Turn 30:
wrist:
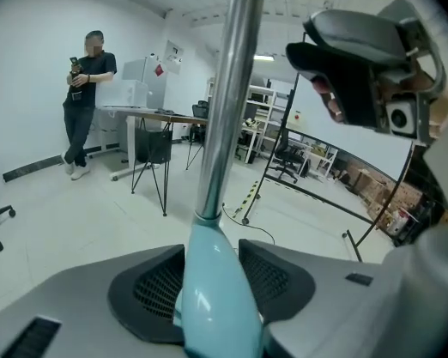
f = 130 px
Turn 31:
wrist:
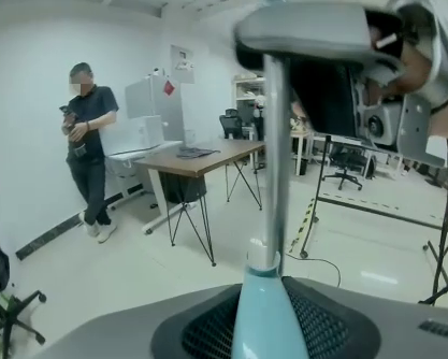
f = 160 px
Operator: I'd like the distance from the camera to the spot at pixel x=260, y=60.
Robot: 0.4 ft
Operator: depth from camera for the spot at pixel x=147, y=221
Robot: 5.5 ft
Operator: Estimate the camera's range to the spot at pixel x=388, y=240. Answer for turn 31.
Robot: 3.1 ft
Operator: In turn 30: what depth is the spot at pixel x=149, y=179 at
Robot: 4.3 ft
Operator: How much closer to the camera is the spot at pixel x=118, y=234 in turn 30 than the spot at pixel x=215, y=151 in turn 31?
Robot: 1.5 ft
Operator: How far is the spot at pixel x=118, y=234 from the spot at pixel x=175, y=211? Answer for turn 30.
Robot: 1.5 ft
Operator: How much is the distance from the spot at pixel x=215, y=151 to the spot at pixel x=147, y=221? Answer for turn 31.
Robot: 3.7 ft
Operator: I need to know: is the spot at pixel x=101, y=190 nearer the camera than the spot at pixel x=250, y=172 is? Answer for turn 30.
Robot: yes
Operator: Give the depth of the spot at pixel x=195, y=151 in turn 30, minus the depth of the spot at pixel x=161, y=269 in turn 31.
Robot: 5.3 ft
